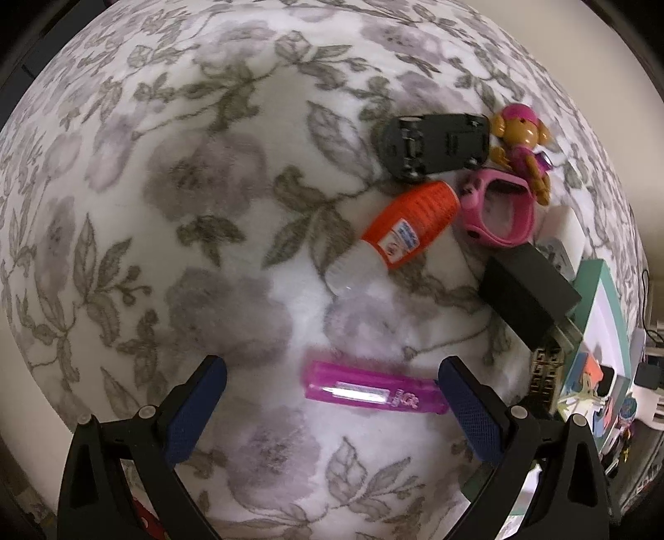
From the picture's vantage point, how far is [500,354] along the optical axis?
5.41 inches

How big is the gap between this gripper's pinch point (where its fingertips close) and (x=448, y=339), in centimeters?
6.7

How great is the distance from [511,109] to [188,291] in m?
0.240

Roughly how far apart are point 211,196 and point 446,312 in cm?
13.9

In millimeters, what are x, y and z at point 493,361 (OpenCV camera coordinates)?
(105, 49, 137)

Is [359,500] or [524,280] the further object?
[359,500]

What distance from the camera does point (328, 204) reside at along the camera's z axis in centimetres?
12.2

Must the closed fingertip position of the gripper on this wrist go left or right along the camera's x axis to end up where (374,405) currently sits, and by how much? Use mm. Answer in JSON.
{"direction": "right", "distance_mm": 22}

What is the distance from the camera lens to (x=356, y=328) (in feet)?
0.404

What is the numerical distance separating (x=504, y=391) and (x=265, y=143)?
0.218 metres

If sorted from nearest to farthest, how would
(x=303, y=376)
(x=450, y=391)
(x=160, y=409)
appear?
1. (x=160, y=409)
2. (x=450, y=391)
3. (x=303, y=376)

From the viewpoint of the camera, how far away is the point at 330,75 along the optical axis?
124mm

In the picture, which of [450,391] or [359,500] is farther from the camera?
[359,500]

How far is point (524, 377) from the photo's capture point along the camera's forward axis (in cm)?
14.2

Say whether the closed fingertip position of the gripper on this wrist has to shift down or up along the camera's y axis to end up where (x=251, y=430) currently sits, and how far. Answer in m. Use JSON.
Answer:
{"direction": "down", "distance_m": 0.042}

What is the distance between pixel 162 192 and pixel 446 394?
6.95 inches

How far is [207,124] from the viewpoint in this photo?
113mm

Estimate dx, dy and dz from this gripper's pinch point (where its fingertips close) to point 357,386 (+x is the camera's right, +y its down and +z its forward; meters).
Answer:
(0.013, 0.013, -0.018)

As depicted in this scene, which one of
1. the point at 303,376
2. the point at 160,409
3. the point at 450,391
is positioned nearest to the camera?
the point at 160,409

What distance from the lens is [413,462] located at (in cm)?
12.7

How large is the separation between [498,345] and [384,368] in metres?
0.082

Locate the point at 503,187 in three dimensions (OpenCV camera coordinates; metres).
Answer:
(0.112, -0.064, 0.129)

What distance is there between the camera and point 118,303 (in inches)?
4.11

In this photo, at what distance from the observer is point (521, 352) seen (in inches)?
5.54

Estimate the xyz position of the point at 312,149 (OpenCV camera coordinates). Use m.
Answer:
(-0.010, -0.072, 0.122)

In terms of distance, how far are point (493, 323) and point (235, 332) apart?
0.150 metres
